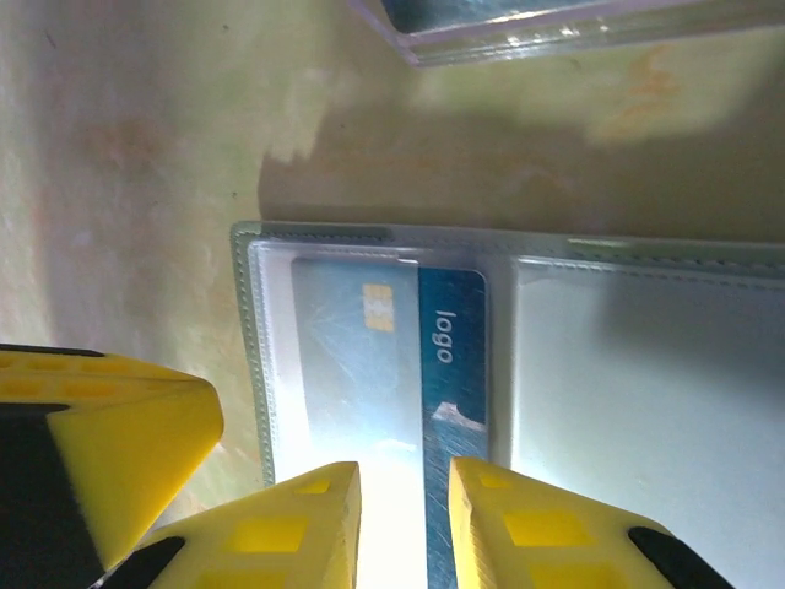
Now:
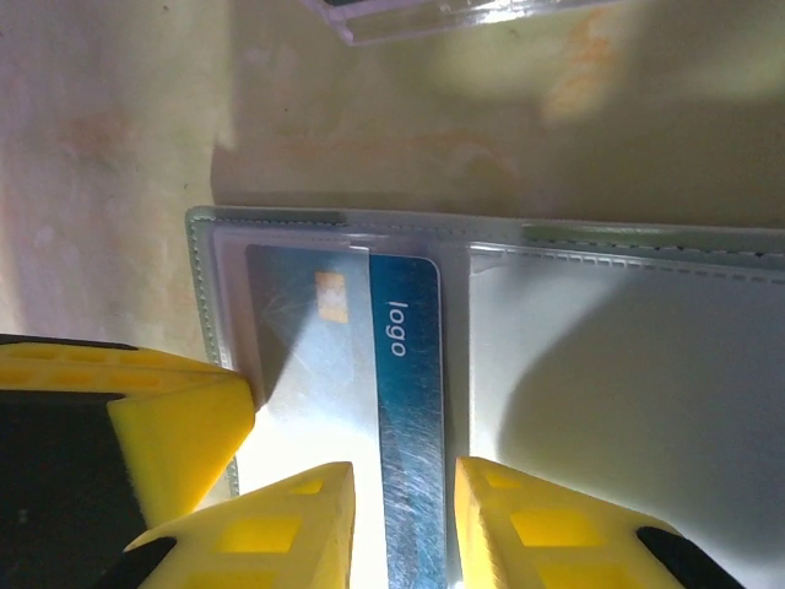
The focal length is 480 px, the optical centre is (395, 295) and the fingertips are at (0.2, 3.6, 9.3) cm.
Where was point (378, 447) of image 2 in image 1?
[421, 449]
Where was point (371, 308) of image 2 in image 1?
[418, 317]
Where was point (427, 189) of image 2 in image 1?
[481, 206]
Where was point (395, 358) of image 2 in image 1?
[441, 365]
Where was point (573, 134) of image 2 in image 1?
[629, 158]
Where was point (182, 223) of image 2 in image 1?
[227, 232]
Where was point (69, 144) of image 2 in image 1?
[115, 151]
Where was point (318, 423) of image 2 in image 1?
[360, 428]
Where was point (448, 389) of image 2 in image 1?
[492, 394]
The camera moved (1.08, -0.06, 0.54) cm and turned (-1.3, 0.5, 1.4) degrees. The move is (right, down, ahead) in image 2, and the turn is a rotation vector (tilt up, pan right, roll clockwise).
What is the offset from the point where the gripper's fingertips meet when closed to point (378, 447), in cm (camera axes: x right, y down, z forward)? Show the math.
In image 1: (421, 449)
Lens distortion: small
With the camera's turn undone = (421, 449) rotated by (1.3, -0.5, -1.4) degrees = (420, 436)
Disparity in x = 420 - 378 = 42 px
Pixels from centre = 420 - 395 = 25 px
Depth = (focal length * move right - pixels from centre * move ahead) / disparity = (480 * 1.08 - 25 * 0.54) / 42 = (518.4 - 13.5) / 42 = 504.9 / 42 = 12.0 cm
Right of the camera = (x - centre x) * depth / focal length = (378 - 395) * 12.0 / 480 = -0.4 cm
Down from the camera = (y - centre y) * depth / focal length = (447 - 295) * 12.0 / 480 = 3.8 cm
Offset = (right, down, depth) - fingertips = (-0.4, 3.8, 12.0) - (0.2, 3.6, 9.3) = (-0.6, 0.2, 2.7) cm
If I closed now, would that point be between the fingertips? no
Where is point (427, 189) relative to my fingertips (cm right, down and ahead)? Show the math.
In image 1: (481, 206)
Lens distortion: small
With the camera's turn undone = (481, 206) rotated by (1.3, -0.5, -1.4) degrees = (475, 193)
Disparity in x = 475 - 427 = 48 px
Pixels from centre = 475 - 395 = 80 px
Depth = (focal length * move right - pixels from centre * move ahead) / disparity = (480 * 1.08 - 80 * 0.54) / 48 = (518.4 - 43.2) / 48 = 475.2 / 48 = 9.9 cm
Right of the camera = (x - centre x) * depth / focal length = (427 - 395) * 9.9 / 480 = 0.7 cm
Down from the camera = (y - centre y) * depth / focal length = (189 - 295) * 9.9 / 480 = -2.2 cm
Offset = (right, down, depth) - fingertips = (0.7, -2.2, 9.9) - (0.2, 3.6, 9.3) = (0.5, -5.8, 0.6) cm
If I closed now, would that point be between the fingertips? no
